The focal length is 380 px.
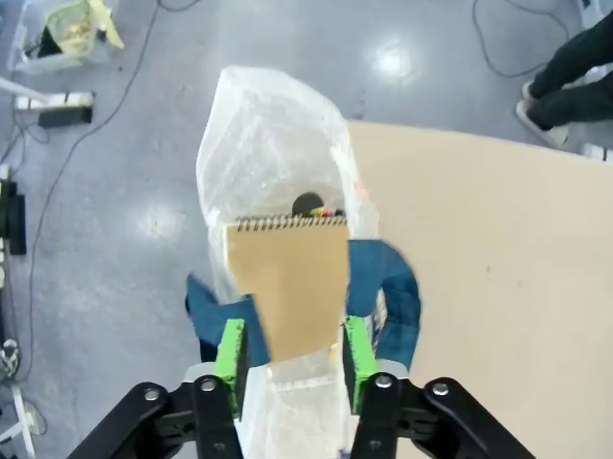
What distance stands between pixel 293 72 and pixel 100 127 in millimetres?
880

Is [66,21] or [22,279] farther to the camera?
[22,279]

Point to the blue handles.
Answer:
(398, 291)

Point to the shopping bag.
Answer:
(274, 146)

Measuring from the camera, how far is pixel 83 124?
1.466 metres

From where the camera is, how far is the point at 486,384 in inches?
18.69

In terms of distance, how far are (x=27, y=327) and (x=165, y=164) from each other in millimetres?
1183

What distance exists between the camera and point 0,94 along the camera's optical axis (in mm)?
1502

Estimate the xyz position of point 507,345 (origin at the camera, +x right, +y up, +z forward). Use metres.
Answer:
(0.289, -0.167, 0.470)

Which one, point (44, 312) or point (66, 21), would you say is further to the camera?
point (44, 312)

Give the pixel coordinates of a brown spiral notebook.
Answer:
(289, 283)

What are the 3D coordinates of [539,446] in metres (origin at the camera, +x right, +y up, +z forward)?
(0.397, -0.366, 0.474)

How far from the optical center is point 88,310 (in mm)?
1506

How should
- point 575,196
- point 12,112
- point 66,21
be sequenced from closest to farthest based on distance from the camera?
point 575,196 → point 66,21 → point 12,112

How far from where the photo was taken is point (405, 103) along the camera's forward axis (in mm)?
1321

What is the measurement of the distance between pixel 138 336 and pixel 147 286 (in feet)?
0.778

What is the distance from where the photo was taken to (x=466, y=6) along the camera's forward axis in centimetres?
127.3

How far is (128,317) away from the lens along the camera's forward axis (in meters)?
1.490

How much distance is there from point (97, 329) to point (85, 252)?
1.170ft

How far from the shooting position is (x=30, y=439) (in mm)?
1562
